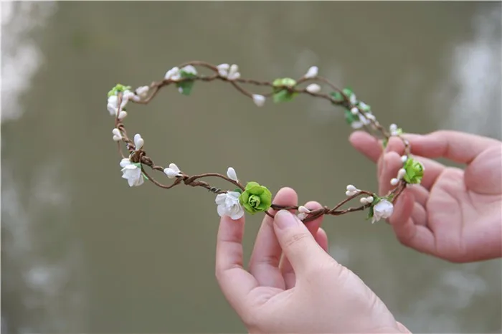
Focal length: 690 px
* **depth reading for the spot at pixel (268, 233):** 37.2 cm.
* **distance from the spot at pixel (453, 140) to the white flower cluster located at (229, 200):** 17.1 cm.
* **the white flower cluster located at (229, 200) observed depth:** 34.7 cm.
* **sensor-to-spot at pixel (453, 140) distance:** 44.0 cm.
* **camera range to the spot at pixel (460, 182):** 45.2 cm.
* **the spot at pixel (155, 234) observed depth:** 51.1 cm.
* **the spot at pixel (460, 182) ↔ the spot at pixel (268, 233) distance:** 15.2 cm.
